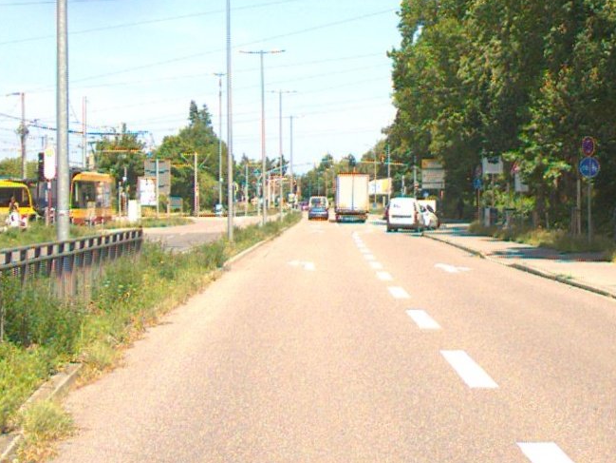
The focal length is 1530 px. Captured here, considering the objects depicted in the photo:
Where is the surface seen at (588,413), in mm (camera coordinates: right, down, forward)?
(2070, 1277, 11288)

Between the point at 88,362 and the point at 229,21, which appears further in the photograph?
the point at 229,21

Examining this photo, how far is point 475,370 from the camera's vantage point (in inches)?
553

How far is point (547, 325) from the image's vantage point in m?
19.1

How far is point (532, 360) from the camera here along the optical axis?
14958 millimetres

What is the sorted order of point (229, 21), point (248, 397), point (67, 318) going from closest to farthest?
1. point (248, 397)
2. point (67, 318)
3. point (229, 21)

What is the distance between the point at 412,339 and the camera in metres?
17.0

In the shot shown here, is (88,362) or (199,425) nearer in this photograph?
(199,425)

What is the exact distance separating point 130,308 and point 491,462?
9463mm

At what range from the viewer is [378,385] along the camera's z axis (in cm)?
1281

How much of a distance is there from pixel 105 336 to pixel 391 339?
3.45m

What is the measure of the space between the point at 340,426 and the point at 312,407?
3.03 feet

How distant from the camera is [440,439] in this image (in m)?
10.00

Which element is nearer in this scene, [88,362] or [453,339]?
[88,362]

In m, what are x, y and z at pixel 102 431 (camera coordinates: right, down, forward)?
(-1.36, 1.26, 10.22)

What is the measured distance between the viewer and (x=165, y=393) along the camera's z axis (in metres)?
12.2

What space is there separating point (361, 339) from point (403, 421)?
245 inches

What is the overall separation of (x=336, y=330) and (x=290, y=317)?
200cm

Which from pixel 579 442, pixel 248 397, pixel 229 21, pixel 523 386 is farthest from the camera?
pixel 229 21

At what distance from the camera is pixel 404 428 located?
10426mm

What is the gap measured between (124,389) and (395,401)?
88.6 inches

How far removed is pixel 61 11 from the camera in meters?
20.4

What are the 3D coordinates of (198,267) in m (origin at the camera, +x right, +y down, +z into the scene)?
(-2.13, 0.67, 29.94)
